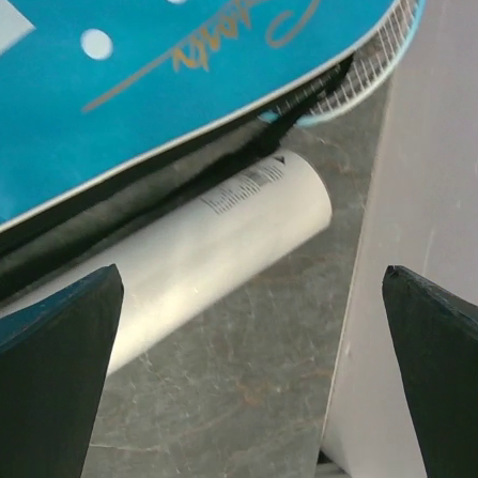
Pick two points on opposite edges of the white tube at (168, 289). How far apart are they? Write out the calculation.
Physical span: about 6.3 cm
Opposite edges: (136, 232), (186, 321)
Apparent span = sqrt((186 - 136)^2 + (321 - 232)^2) = 102 px
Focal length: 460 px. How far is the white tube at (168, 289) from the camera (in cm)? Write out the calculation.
Distance from the camera = focal length * physical span / apparent span = 460 * 6.3 / 102 = 28.4 cm
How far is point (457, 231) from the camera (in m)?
0.381
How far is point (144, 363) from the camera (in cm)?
32.8
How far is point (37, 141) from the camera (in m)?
0.253
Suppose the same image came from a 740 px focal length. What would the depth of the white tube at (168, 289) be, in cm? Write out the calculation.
Distance from the camera = focal length * physical span / apparent span = 740 * 6.3 / 102 = 45.7 cm
